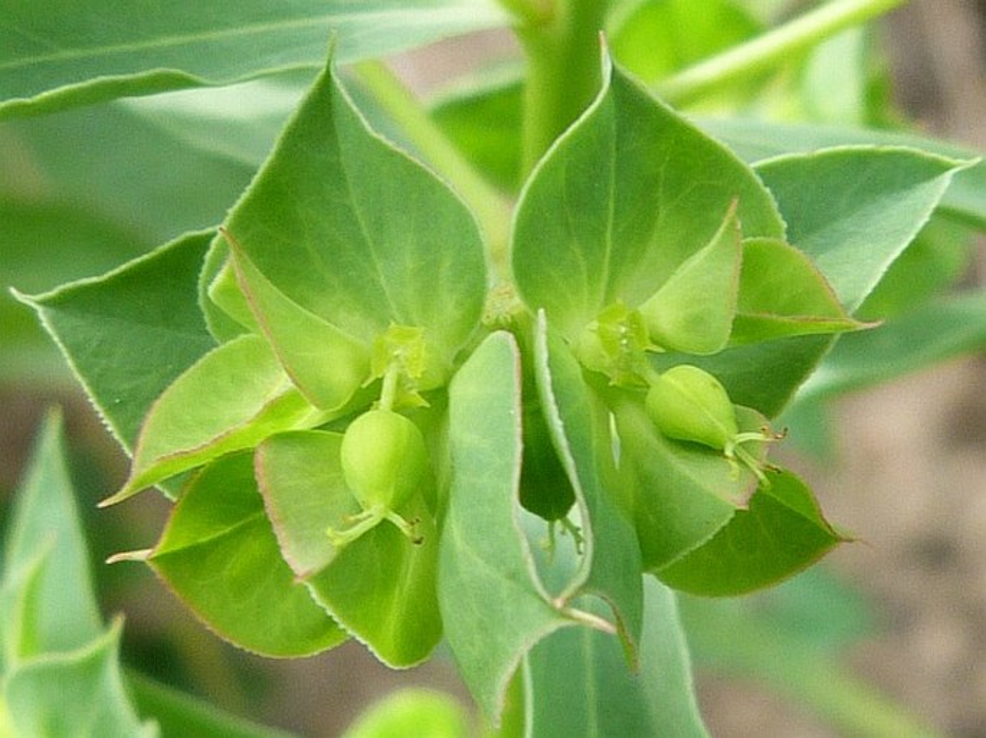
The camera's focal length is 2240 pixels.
Looking at this picture, how long is the lance-shaped leaf at (490, 531) (centimetres)? Format: JSON
Answer:
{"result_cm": 1.1}
Please report the distance between the lens and the lance-shaped leaf at (490, 531). (in centimetres) Format: JSON
Answer:
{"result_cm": 6.6}
At what distance from the camera does the green seed capsule at (382, 471) appear (centimetres)? Format: JSON
Answer:
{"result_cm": 6.9}
Can you estimate how far the green seed capsule at (382, 471) is from the lance-shaped leaf at (490, 531) (centimetres)? Format: JSON
Answer:
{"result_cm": 0.5}
